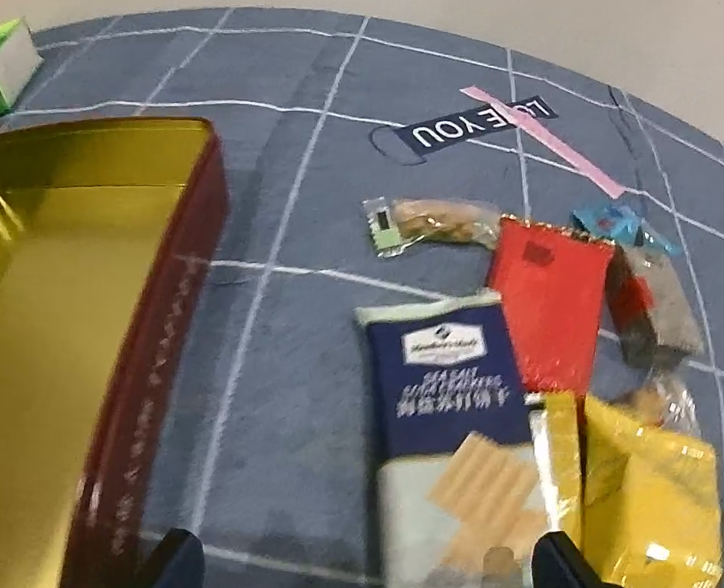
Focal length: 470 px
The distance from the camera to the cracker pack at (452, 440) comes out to 148 mm.
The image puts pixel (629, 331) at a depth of 207 mm.
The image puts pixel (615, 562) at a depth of 117 mm.
